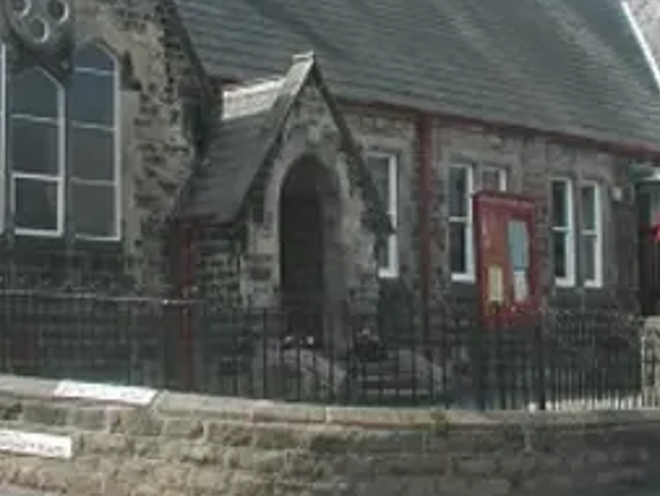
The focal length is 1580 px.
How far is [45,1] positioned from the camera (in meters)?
20.2

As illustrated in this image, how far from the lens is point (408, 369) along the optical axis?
17590mm

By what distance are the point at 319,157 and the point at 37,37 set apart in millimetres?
3973

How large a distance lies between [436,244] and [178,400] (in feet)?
43.4

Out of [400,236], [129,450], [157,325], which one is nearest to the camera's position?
[129,450]

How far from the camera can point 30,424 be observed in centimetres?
1376

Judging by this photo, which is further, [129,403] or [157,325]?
[157,325]

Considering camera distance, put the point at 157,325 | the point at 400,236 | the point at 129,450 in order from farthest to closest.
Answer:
the point at 400,236
the point at 157,325
the point at 129,450

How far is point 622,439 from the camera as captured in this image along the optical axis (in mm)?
14849

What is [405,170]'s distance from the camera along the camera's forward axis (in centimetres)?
2546

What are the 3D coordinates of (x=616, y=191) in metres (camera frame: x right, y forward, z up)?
(5.42, 29.74, 1.06)

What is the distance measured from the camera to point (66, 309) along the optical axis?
1896cm

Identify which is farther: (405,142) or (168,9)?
(405,142)

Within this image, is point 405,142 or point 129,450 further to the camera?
point 405,142

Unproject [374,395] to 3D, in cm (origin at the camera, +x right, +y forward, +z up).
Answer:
(49, 1772, -164)

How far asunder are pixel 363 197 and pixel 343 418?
8.88 meters

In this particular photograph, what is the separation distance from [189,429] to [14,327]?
19.1ft

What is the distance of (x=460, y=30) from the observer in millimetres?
29403

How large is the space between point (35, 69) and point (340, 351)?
5.71 meters

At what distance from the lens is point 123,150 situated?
20761mm

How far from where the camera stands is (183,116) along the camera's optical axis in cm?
2159

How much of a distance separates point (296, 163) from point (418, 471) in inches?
331

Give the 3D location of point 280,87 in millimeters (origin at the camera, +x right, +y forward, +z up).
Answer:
(-662, 20975, 2140)
